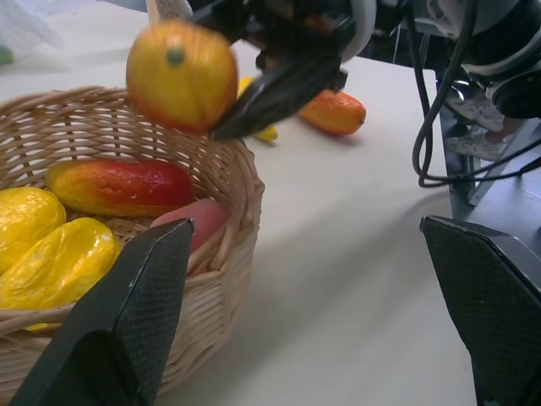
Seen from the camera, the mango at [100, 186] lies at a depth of 27 cm.
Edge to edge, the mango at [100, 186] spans 5 cm.
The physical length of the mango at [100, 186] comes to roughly 11 cm.
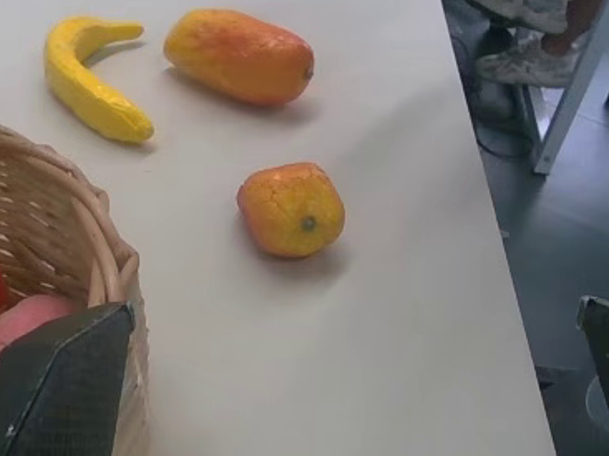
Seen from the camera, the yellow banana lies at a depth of 41 cm.
